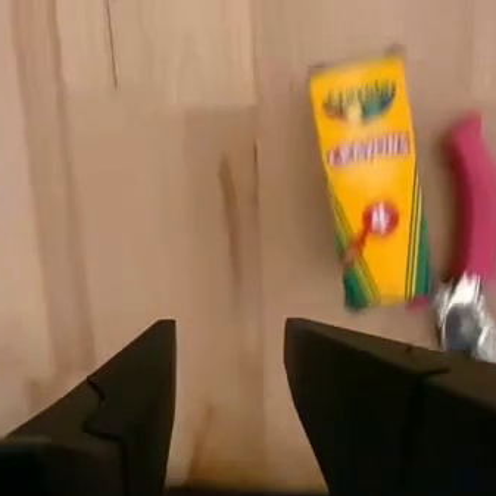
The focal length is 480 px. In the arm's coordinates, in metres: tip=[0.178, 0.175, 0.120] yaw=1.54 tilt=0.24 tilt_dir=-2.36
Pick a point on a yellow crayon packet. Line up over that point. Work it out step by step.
Yellow crayon packet: at (370, 180)
Going straight down, the gripper lands at: (260, 248)
Offset right in the picture ≈ 0.044 m
Offset up in the picture ≈ 0.034 m
Picture right, in the arm's axes = (cos(yaw), sin(yaw)) = (cos(1.54), sin(1.54)) = (0.031, 1.000)
Picture up, in the arm's axes = (-sin(yaw), cos(yaw)) = (-1.000, 0.031)
Move = offset right * picture right + offset up * picture up = 0.044 * (0.031, 1.000) + 0.034 * (-1.000, 0.031) = (-0.033, 0.045) m
New position = tip + move = (0.178, 0.175) + (-0.033, 0.045) = (0.145, 0.220) m
Distance to move = sqrt((-0.033)^2 + 0.045^2) = 0.056 m
Lined up to begin with (within 0.02 m)? 0.056 >= 0.02, so no
